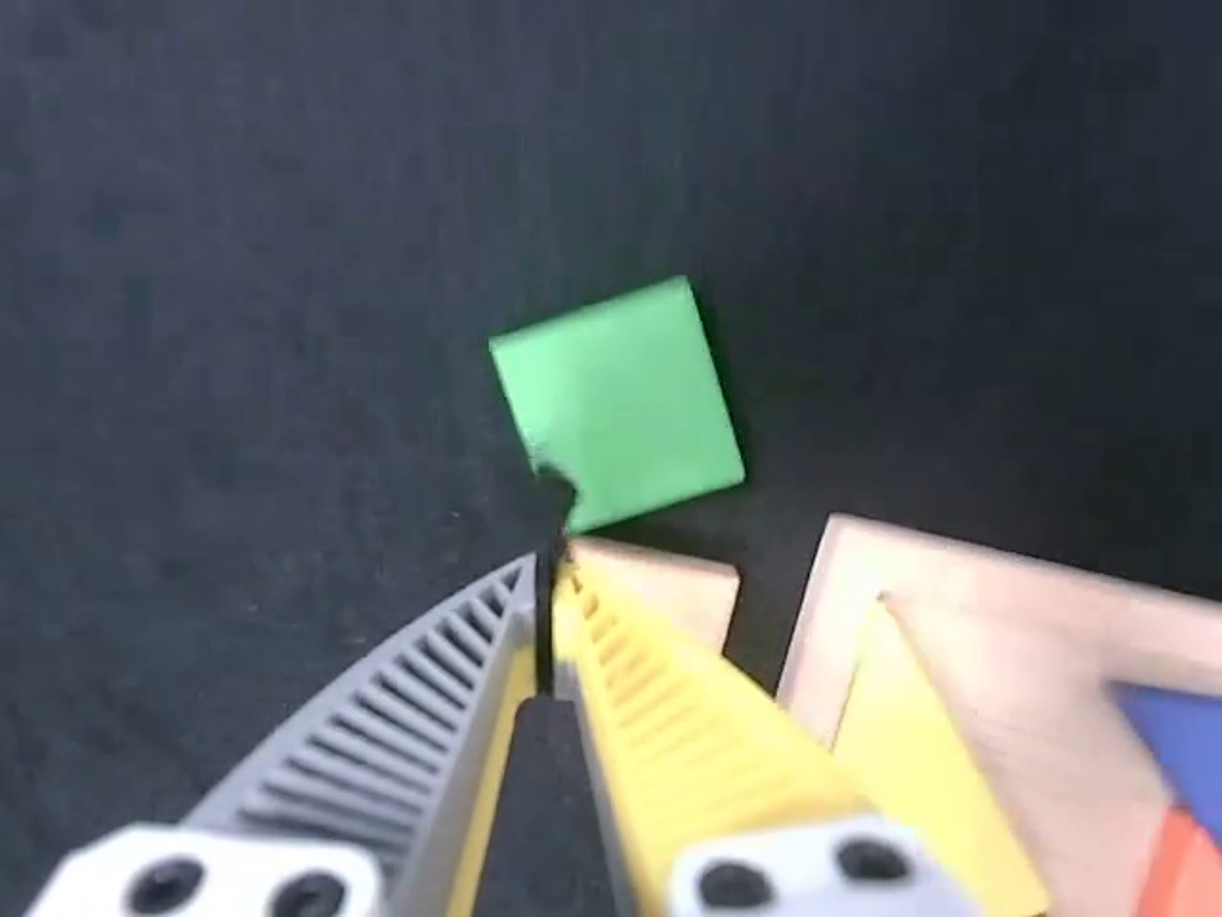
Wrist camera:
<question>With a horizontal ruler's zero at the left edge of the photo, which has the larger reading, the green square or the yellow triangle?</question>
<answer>the yellow triangle</answer>
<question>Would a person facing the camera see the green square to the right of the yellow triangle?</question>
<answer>yes</answer>
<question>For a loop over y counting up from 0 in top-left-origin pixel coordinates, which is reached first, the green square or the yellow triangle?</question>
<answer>the green square</answer>
